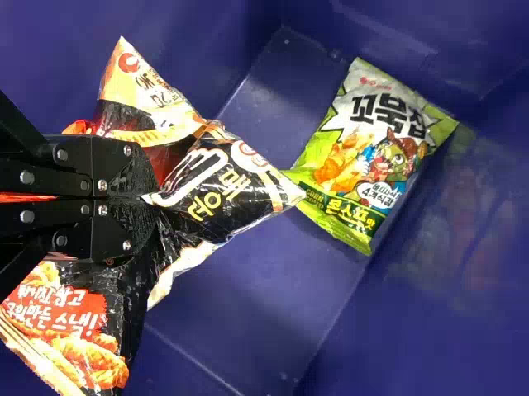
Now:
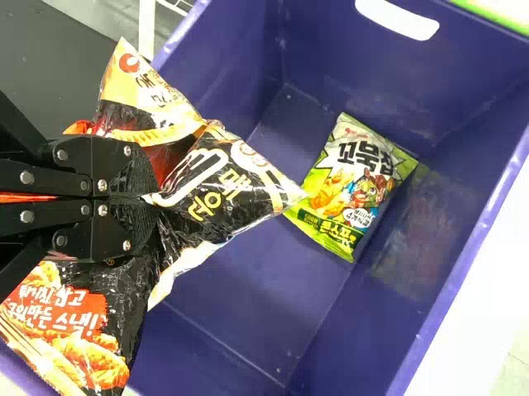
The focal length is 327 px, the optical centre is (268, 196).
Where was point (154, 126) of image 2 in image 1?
[153, 127]
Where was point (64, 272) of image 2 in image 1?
[63, 272]
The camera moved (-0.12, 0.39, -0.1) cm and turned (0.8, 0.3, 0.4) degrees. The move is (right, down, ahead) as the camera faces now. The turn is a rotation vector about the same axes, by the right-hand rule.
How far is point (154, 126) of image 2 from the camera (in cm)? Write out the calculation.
Match in image 1: (153, 127)
Lens distortion: small
With the camera's turn undone = (153, 127) rotated by (-0.8, -0.3, -0.4) degrees = (151, 132)
Parallax in y = 132 − 126 = 6 px, too small to triangulate
Estimated depth ≈ 18.7 cm
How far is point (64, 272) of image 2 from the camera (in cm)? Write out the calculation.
Match in image 1: (63, 272)
Lens distortion: small
With the camera's turn undone = (63, 272) rotated by (-0.8, -0.3, -0.4) degrees = (60, 279)
Parallax in y = 279 − 272 = 7 px, too small to triangulate
Estimated depth ≈ 19.3 cm
